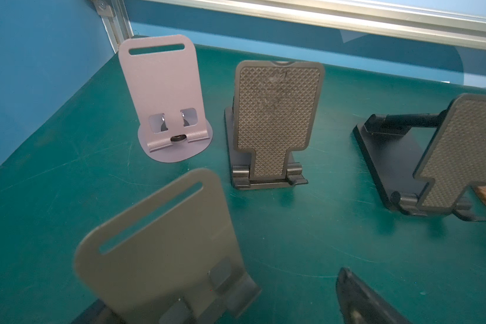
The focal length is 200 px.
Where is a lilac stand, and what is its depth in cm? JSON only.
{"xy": [162, 94], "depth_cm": 16.7}
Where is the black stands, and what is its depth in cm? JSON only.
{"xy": [278, 115], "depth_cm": 15.7}
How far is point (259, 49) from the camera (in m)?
0.35
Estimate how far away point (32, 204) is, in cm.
17.4
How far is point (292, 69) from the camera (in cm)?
14.3
